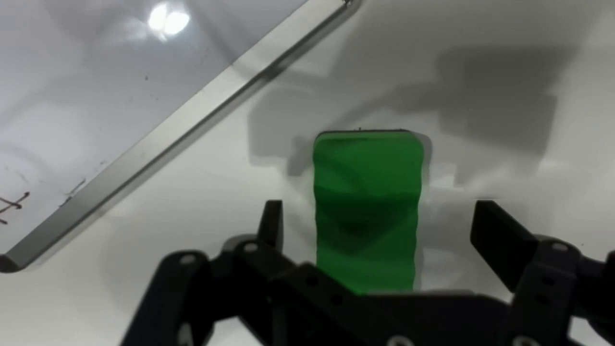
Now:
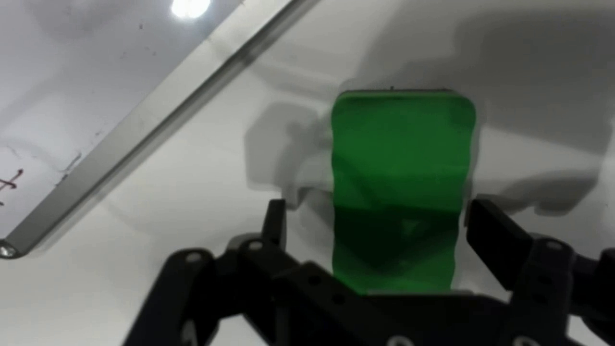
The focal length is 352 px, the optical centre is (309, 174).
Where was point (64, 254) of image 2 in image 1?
[60, 268]
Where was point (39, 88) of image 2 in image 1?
[52, 122]
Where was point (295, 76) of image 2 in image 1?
[275, 119]
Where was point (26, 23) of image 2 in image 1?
[44, 69]
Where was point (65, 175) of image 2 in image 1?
[69, 197]
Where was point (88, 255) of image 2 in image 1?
[83, 268]
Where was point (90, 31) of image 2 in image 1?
[102, 78]
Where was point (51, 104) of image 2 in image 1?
[61, 136]
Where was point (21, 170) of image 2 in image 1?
[27, 193]
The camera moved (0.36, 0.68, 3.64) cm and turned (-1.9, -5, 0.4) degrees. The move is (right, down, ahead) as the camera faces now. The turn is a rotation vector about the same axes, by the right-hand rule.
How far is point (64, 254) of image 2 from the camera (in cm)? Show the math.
Match in image 1: (60, 268)
Lens distortion: small
With the camera's turn undone = (60, 268) rotated by (1.9, 5, -0.4) degrees = (106, 252)
Shift in x = 106 - 64 = 42 px
Pixels from centre = 106 - 309 = -203 px
Depth = (focal length * move right - pixels from centre * move ahead) / shift = (352 * 0.36 - (-203) * 3.64) / 42 = (126.72 - (-738.92)) / 42 = 865.64 / 42 = 20.6 cm
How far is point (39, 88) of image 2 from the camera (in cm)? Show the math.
Match in image 1: (52, 122)
Lens distortion: small
With the camera's turn undone = (52, 122) rotated by (1.9, 5, -0.4) degrees = (95, 115)
Shift in x = 95 - 39 = 56 px
Pixels from centre = 95 - 309 = -214 px
Depth = (focal length * move right - pixels from centre * move ahead) / shift = (352 * 0.36 - (-214) * 3.64) / 56 = (126.72 - (-778.96)) / 56 = 905.68 / 56 = 16.2 cm
